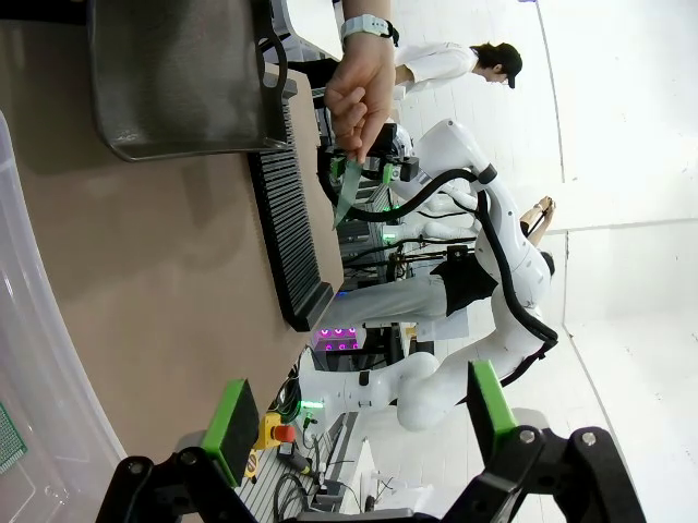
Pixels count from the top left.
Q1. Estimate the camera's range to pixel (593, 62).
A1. 10.9 feet

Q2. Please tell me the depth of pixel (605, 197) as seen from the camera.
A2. 12.5 feet

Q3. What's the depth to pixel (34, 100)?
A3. 0.8 feet

